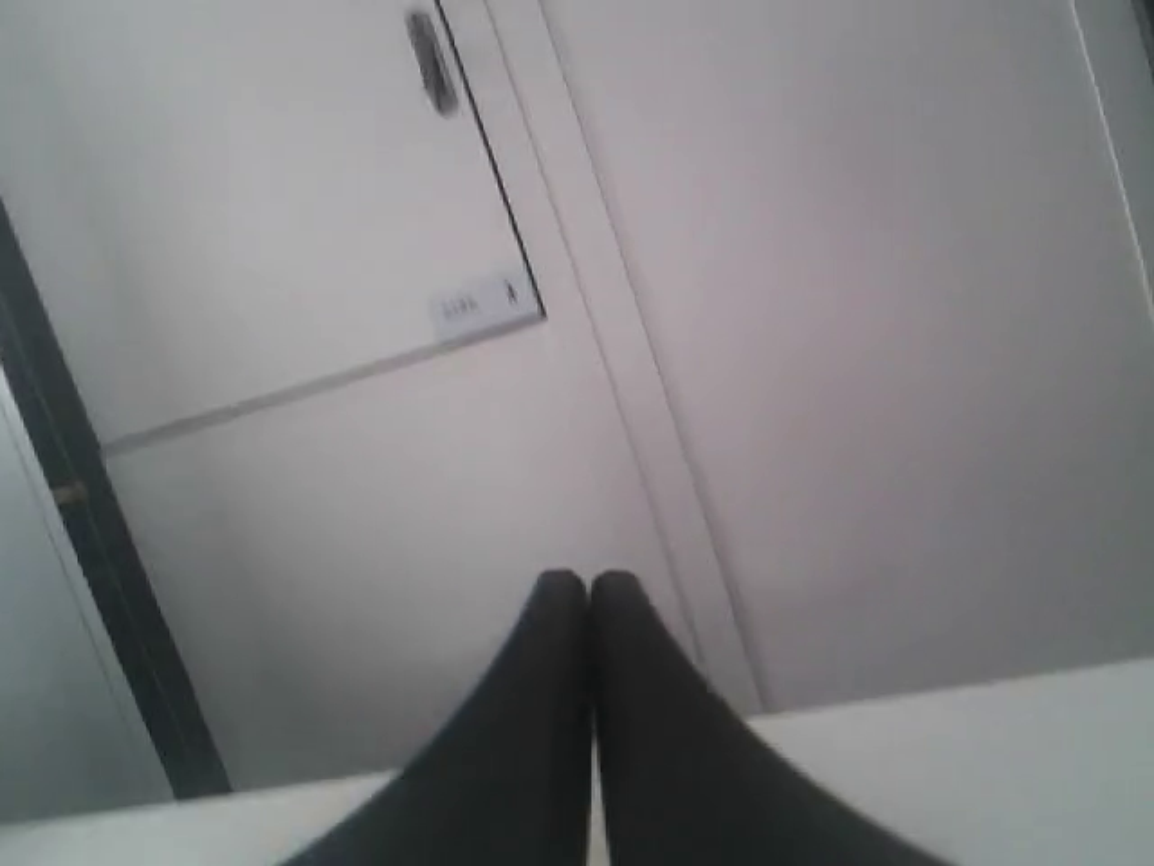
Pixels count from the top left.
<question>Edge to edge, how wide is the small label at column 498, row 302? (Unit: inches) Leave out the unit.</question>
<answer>2</answer>
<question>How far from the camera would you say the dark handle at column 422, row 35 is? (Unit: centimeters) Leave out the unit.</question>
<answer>97</answer>
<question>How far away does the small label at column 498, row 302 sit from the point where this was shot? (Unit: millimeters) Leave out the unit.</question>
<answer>1011</answer>
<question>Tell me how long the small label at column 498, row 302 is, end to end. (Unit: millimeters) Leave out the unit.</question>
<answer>123</answer>
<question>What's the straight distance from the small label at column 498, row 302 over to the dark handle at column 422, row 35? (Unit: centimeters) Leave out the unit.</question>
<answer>30</answer>
